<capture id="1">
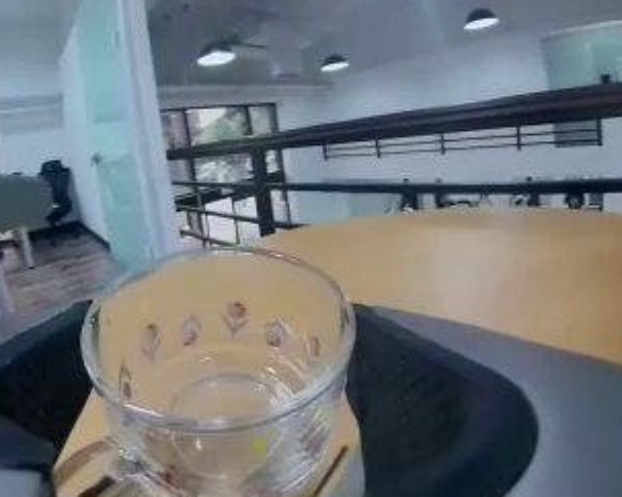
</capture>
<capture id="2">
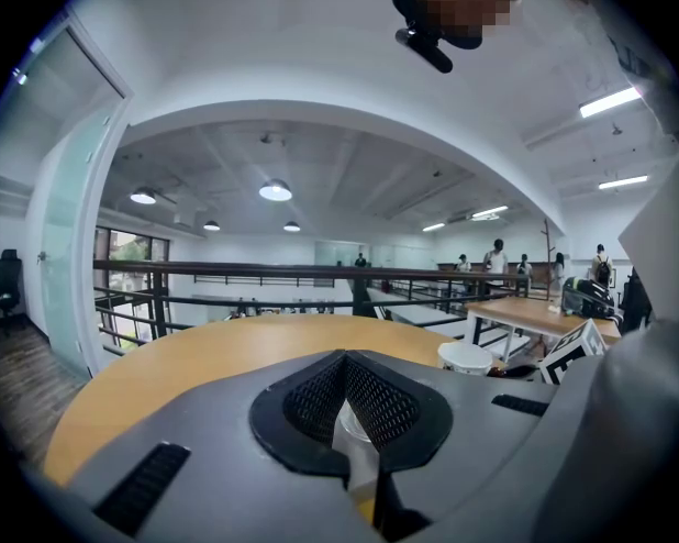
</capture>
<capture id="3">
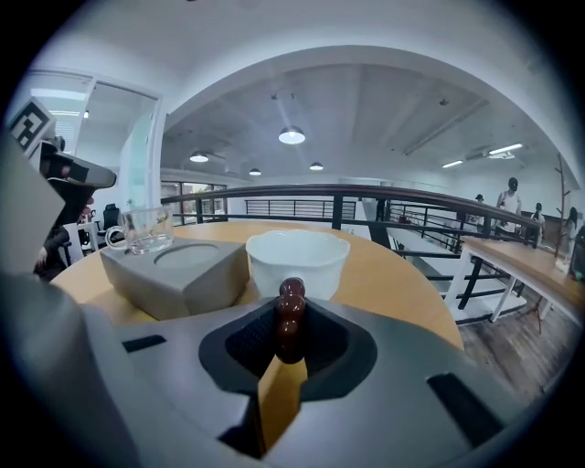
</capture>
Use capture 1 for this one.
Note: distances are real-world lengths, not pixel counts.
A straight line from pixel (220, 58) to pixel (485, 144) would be 4.87 metres long.
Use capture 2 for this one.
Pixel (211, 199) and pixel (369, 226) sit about 5.51 metres from each other.
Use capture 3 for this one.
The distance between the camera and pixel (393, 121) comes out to 2.75 metres.
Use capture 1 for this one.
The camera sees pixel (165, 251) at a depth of 1.72 metres.
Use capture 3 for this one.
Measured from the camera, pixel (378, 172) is 4.94 metres away.
